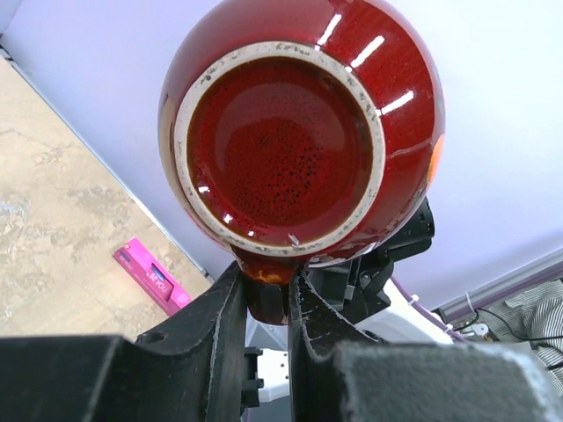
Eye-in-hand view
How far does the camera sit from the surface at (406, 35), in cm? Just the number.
9.1
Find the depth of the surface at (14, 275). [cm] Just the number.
47.0
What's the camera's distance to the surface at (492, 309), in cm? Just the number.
66.7
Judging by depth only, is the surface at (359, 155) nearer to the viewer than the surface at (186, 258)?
Yep.
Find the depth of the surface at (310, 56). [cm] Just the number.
8.2
